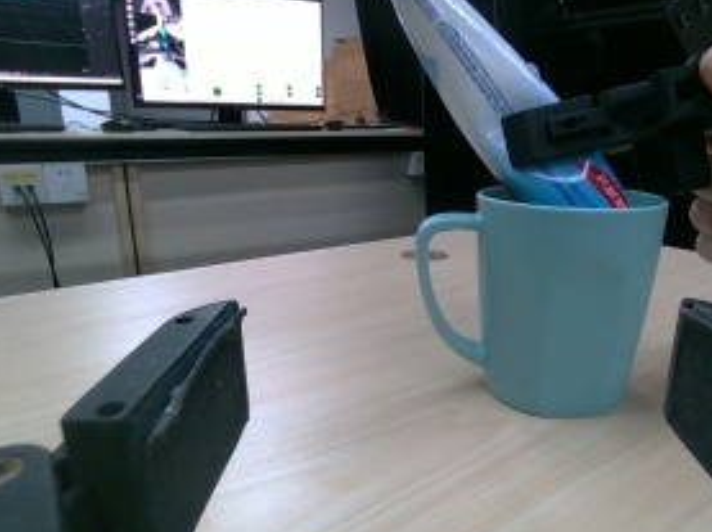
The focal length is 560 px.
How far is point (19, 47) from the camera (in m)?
1.409
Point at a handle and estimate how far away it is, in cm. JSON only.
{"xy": [448, 222], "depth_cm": 27.2}
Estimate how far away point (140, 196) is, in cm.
137.2
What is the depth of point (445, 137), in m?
1.463
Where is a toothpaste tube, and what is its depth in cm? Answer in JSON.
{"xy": [489, 86], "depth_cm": 25.8}
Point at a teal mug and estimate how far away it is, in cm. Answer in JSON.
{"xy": [566, 258], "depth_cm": 23.6}
